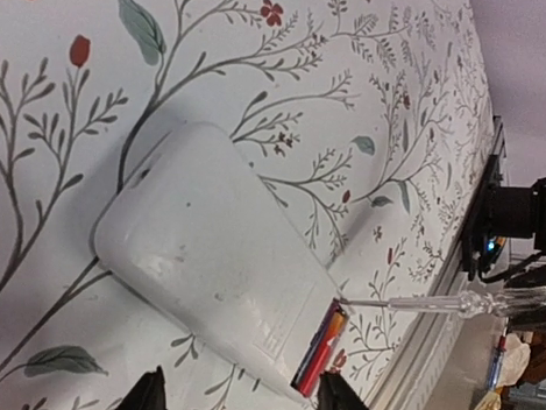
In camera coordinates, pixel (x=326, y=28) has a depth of 189 millimeters.
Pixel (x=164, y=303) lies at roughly 112 millimeters from the camera.
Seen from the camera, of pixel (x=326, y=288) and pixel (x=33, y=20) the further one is pixel (x=326, y=288).
